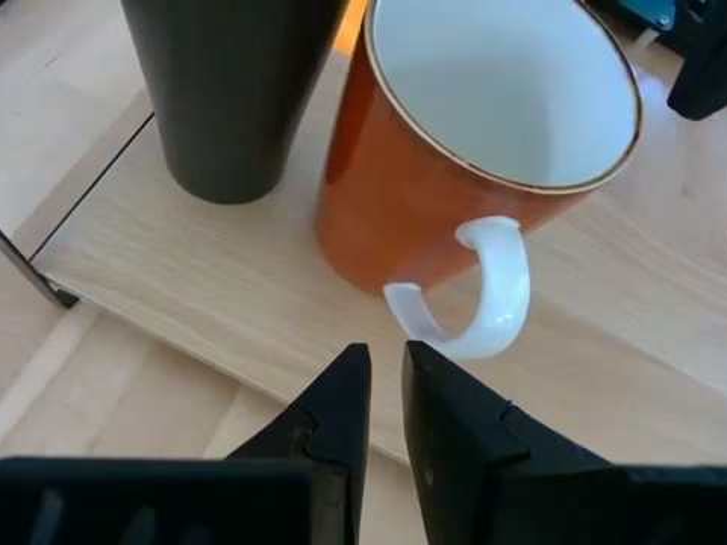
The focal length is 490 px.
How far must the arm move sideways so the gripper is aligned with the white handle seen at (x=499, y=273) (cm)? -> Estimate: 2.8 cm right.
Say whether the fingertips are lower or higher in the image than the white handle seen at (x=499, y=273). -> The fingertips are lower in the image.
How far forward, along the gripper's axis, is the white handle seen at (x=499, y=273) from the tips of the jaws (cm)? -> 1.6 cm ahead.
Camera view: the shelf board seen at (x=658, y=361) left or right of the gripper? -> Right, I think.
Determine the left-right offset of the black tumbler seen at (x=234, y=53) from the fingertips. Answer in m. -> 0.042 m left, more or less.
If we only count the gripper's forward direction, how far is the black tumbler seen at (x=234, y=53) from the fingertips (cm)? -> Approx. 6.2 cm.
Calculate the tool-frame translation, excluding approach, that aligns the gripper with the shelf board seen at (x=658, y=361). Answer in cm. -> You'd move 16.6 cm right and 8.1 cm down.
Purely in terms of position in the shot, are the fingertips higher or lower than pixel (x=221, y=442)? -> The fingertips are higher in the shot.
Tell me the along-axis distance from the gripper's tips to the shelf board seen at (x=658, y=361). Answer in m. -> Estimated 0.143 m.
